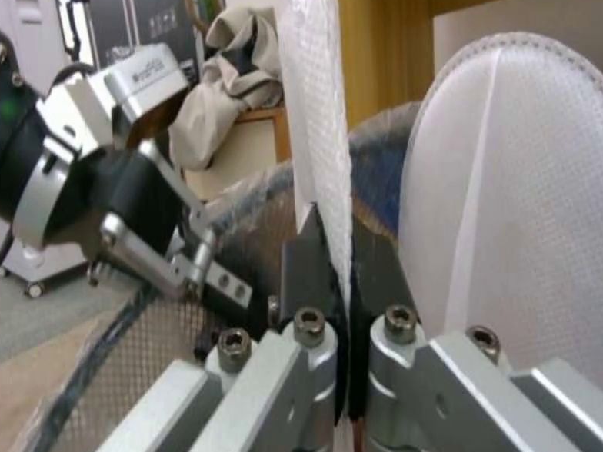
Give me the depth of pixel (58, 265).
About 1.52 m.

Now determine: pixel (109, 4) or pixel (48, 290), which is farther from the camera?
Pixel (109, 4) is the farther one.

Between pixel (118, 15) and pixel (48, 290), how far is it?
About 1.81 m.

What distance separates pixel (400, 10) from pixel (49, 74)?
Roughly 1.39 m in a straight line.

